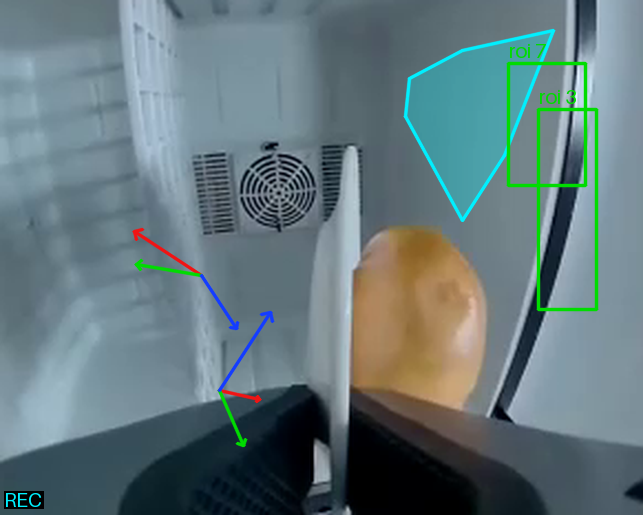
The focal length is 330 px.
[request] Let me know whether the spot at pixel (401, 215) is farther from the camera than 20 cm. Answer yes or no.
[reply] yes
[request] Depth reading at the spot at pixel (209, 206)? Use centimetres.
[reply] roughly 35.2 cm
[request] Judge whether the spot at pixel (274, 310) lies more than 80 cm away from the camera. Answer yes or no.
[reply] no
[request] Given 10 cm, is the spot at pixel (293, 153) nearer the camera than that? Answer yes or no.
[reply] no
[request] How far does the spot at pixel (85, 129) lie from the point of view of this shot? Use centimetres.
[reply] roughly 28.4 cm
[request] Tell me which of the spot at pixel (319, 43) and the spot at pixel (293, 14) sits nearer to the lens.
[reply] the spot at pixel (293, 14)
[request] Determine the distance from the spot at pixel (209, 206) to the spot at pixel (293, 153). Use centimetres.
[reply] roughly 10.9 cm
